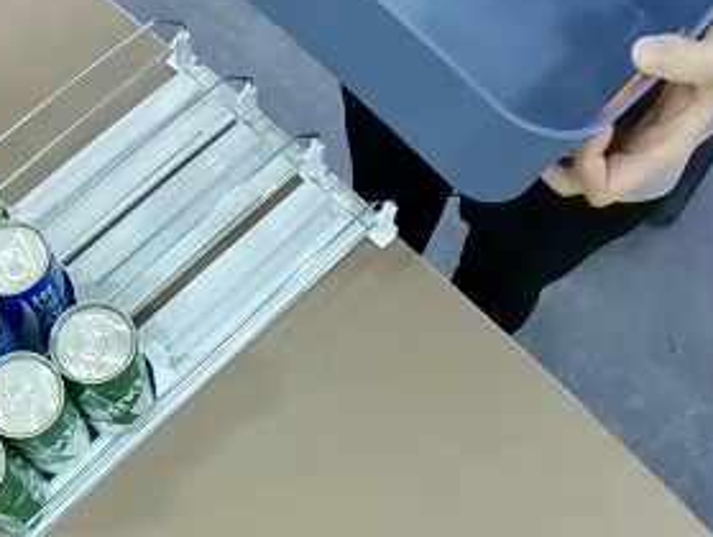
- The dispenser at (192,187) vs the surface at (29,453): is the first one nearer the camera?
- no
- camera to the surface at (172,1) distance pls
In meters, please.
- roughly 1.861m
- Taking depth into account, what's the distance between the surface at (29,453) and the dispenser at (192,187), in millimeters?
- roughly 266mm
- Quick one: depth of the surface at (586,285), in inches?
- roughly 68.6in
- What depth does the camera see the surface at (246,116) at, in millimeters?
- roughly 745mm
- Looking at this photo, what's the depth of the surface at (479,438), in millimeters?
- roughly 669mm
